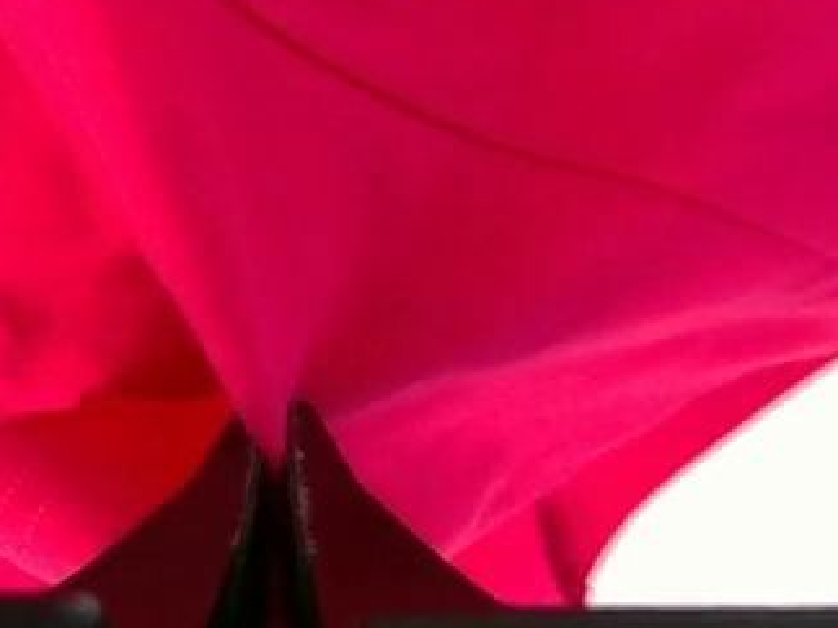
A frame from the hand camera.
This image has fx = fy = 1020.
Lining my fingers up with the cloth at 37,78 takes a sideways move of 4.7 cm left.
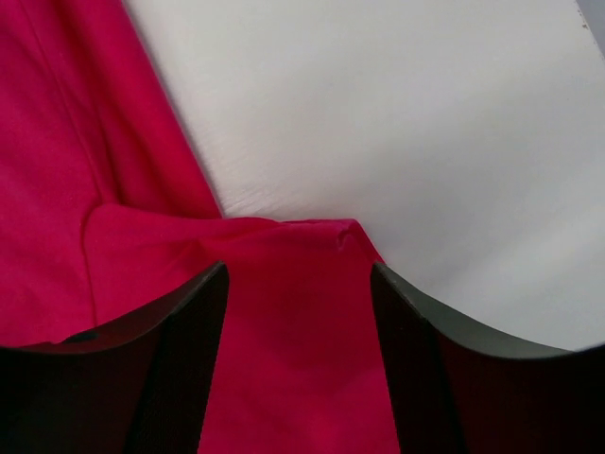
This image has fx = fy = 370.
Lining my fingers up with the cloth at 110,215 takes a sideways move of 9.0 cm left.
